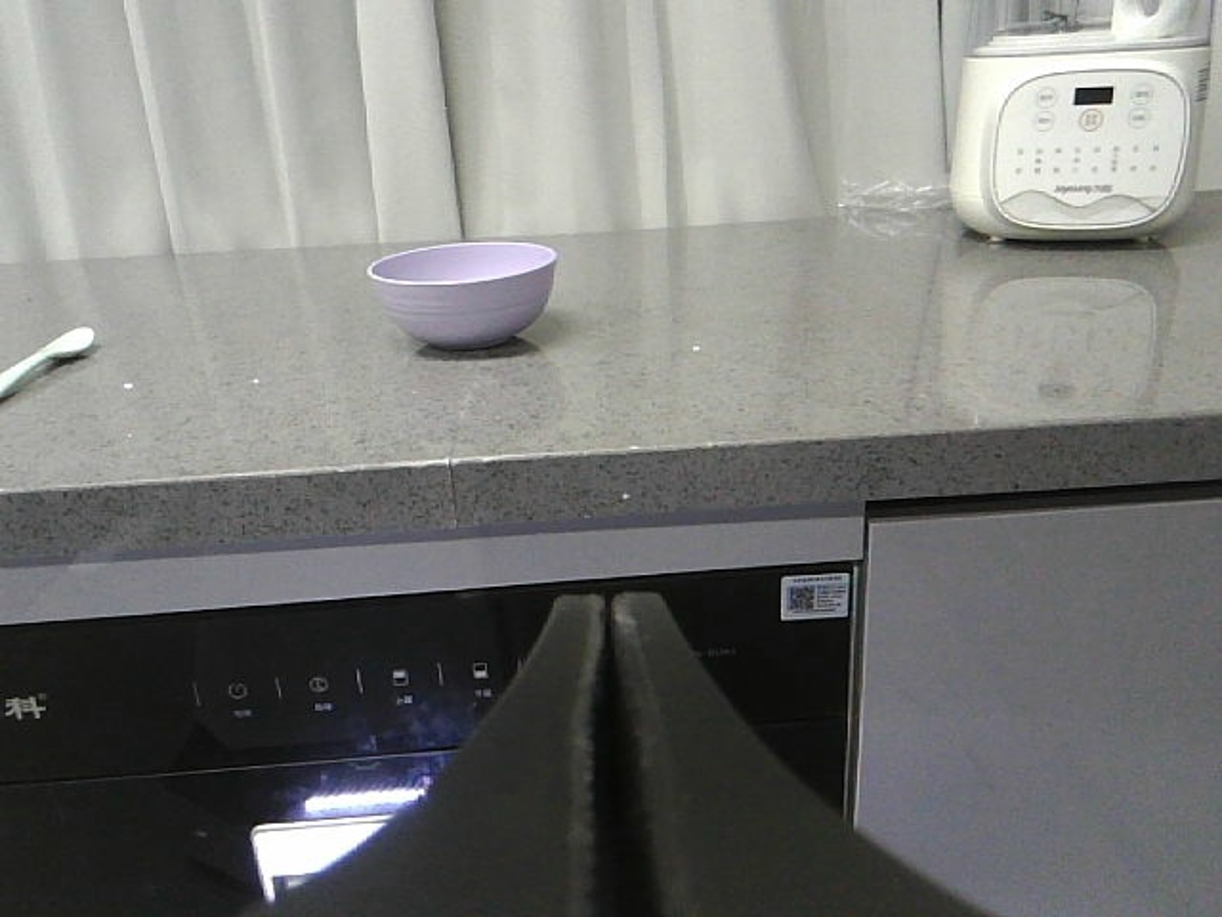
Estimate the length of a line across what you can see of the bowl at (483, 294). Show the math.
Physical size: about 11.3 cm
Endpoints: (382, 301), (550, 290)
Size in the image = sqrt((550 - 382)^2 + (301 - 290)^2) = 168 px
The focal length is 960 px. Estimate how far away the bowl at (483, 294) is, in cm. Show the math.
Depth = focal length * physical size / size in the image = 960 * 11.3 / 168 = 64.6 cm
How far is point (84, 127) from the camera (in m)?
1.04
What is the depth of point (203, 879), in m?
0.62
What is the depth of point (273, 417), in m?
0.57
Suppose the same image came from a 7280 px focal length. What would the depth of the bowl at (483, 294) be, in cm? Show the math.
Depth = focal length * physical size / size in the image = 7280 * 11.3 / 168 = 489.7 cm
